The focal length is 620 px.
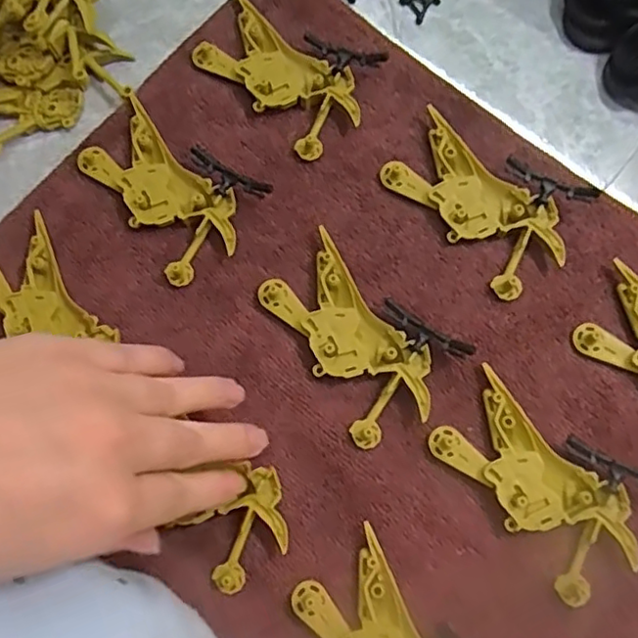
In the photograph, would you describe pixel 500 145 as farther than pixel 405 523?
Yes

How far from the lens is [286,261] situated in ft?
1.073

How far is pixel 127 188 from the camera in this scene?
32.9 centimetres

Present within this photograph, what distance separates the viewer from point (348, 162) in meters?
0.341

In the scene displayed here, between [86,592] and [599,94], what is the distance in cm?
36.3

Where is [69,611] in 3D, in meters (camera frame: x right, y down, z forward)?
(-0.089, 0.105, 0.223)

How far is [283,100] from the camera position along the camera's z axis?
341 millimetres

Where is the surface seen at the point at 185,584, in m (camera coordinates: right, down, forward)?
(-0.061, 0.121, 0.285)

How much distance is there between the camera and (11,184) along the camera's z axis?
0.347 metres

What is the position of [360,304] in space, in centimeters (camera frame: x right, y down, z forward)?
(2.1, -0.7, 31.4)

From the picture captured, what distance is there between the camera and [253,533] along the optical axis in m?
0.296

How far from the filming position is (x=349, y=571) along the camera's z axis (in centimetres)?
29.3

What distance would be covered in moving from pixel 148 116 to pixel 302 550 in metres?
0.240

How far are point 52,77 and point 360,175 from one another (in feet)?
0.605

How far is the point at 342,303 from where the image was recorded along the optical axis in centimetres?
31.7

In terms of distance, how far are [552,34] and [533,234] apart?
134 mm

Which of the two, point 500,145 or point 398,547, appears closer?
point 398,547

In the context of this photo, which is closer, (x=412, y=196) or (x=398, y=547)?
(x=398, y=547)

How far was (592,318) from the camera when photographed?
321 mm

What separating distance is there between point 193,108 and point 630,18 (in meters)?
0.251

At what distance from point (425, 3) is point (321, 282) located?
0.617ft
